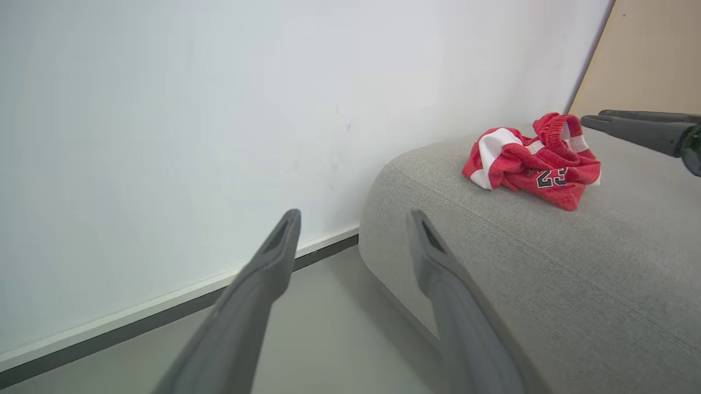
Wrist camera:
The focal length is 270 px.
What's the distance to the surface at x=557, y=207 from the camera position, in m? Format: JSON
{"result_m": 0.341}
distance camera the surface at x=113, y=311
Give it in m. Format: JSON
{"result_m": 0.434}
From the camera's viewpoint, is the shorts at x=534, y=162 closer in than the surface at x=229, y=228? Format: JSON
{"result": true}
